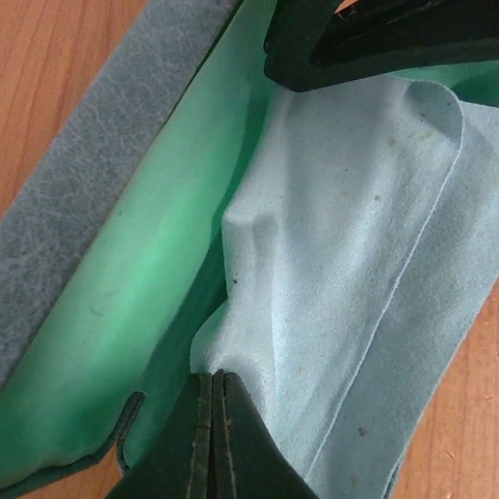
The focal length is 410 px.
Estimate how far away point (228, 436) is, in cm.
6.3
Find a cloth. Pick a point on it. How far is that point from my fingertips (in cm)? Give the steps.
Where the fingertips would meet: at (210, 399), depth ≈ 9.5 cm
Cloth: at (375, 218), depth ≈ 11.5 cm
Forward = object depth - fingertip depth = 11.5 - 9.5 = 2.0 cm
Right of the fingertips ≈ 4.7 cm
Down from the fingertips ≈ -4.4 cm
Total distance = √(forward² + right² + down²) = √(2.0² + 4.7² + (-4.4)²) = 6.7 cm
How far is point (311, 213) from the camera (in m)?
0.115
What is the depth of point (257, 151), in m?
0.119
